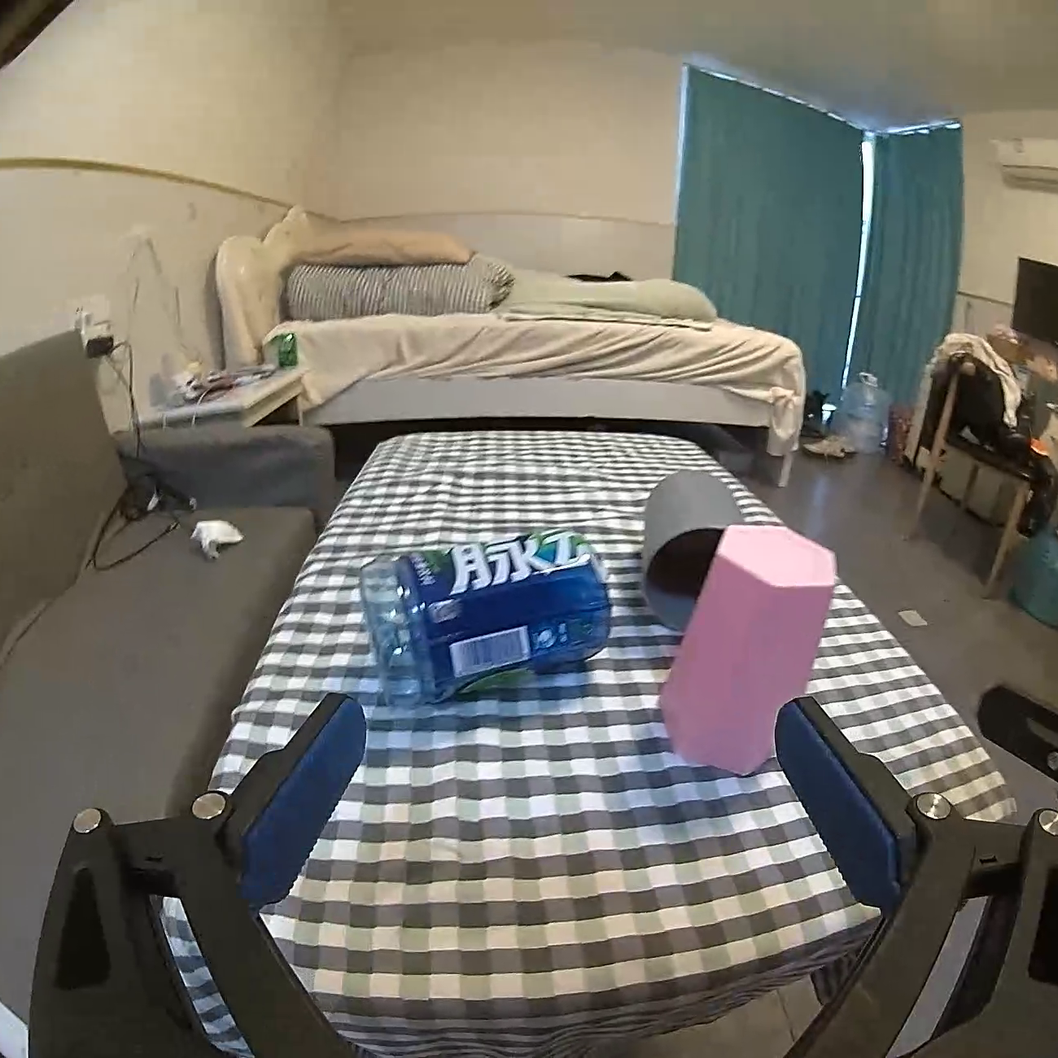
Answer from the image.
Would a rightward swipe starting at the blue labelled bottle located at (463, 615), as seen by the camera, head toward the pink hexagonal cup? Yes
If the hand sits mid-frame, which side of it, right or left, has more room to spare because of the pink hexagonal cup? Left
